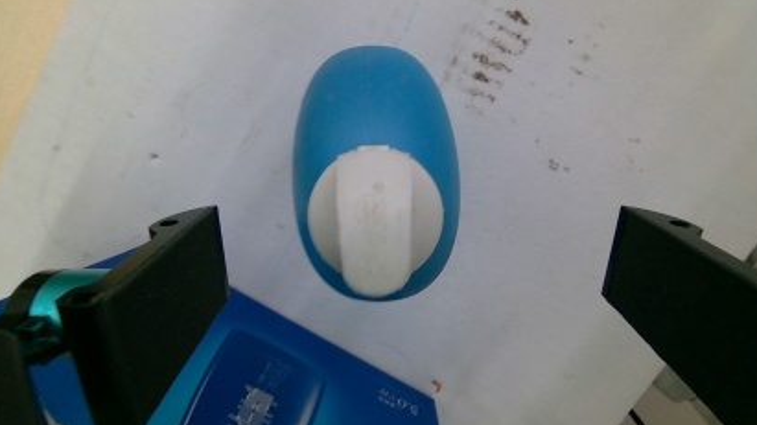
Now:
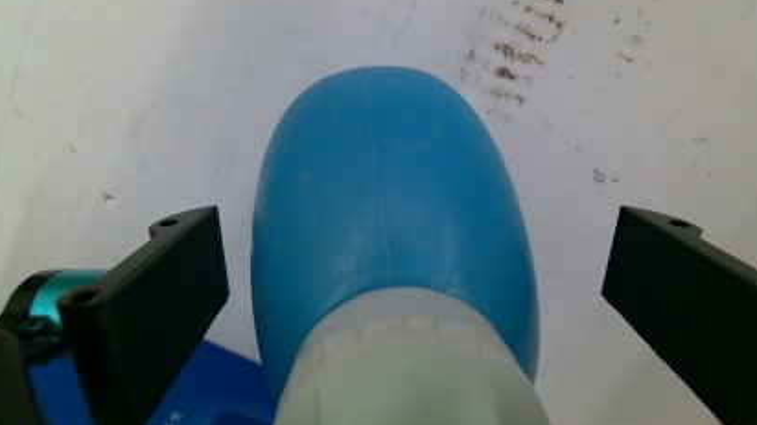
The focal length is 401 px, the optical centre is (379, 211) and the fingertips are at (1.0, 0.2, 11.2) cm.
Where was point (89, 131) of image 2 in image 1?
[145, 101]
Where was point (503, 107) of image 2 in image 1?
[478, 104]
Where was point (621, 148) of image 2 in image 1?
[572, 143]
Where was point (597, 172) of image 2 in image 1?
[552, 161]
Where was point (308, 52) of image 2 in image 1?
[326, 49]
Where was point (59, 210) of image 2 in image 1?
[113, 164]
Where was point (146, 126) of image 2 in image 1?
[191, 100]
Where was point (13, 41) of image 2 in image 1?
[94, 26]
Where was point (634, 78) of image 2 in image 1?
[583, 87]
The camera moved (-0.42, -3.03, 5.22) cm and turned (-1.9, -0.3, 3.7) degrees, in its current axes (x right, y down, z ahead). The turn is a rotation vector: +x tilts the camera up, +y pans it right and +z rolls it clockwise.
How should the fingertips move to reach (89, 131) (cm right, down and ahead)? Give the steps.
Match in image 1: (145, 101)
Lens distortion: small
With the camera's turn undone = (145, 101) rotated by (1.9, 0.3, -3.7) degrees = (139, 102)
Parallax in x = 139 - 89 = 50 px
Pixels from centre = 139 - 379 = -240 px
Depth = (focal length × move right - pixels from centre × move ahead) / parallax = (401 × (-0.42) - (-240) × 5.22) / 50 = (-168.42 - (-1252.8)) / 50 = 1084.38 / 50 = 21.7 cm
Right of the camera ≈ -15.9 cm
Down from the camera ≈ -4.4 cm
Offset = (right, down, depth) - fingertips = (-15.9, -4.4, 21.7) - (1.0, 0.2, 11.2) = (-16.9, -4.6, 10.5) cm
Between the fingers? no
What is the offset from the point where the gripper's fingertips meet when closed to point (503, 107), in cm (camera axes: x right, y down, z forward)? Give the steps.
Match in image 1: (478, 104)
Lens distortion: small
With the camera's turn undone = (478, 104) rotated by (1.9, 0.3, -3.7) degrees = (474, 83)
Parallax in x = 474 - 503 = -29 px
Pixels from centre = 474 - 379 = 95 px
Depth = (focal length × move right - pixels from centre × move ahead) / parallax = (401 × (-0.42) - 95 × 5.22) / (-29) = (-168.42 - 495.9) / (-29) = -664.32 / (-29) = 22.9 cm
Right of the camera = (x - centre x) × depth / focal length = (503 - 379) × 22.9 / 401 = 7.1 cm
Down from the camera = (y - centre y) × depth / focal length = (107 - 211) × 22.9 / 401 = -5.9 cm
Offset = (right, down, depth) - fingertips = (7.1, -5.9, 22.9) - (1.0, 0.2, 11.2) = (6.1, -6.1, 11.7) cm
Between the fingers? no
